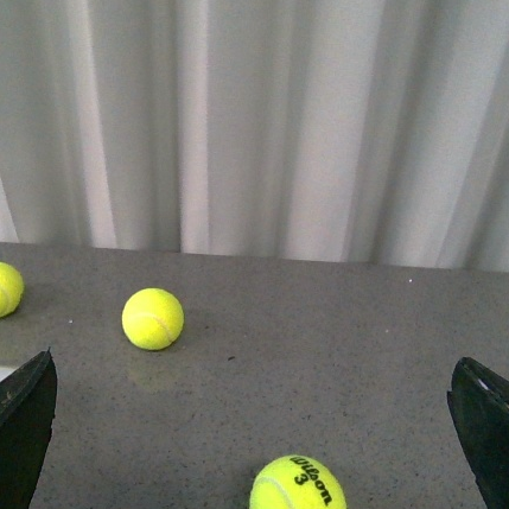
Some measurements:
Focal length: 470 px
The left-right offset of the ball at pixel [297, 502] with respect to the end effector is 0.051 metres right.
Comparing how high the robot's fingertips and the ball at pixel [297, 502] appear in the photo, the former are higher.
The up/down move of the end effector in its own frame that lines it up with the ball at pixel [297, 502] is 0.224 metres down.
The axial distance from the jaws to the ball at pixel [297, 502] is 0.114 metres.
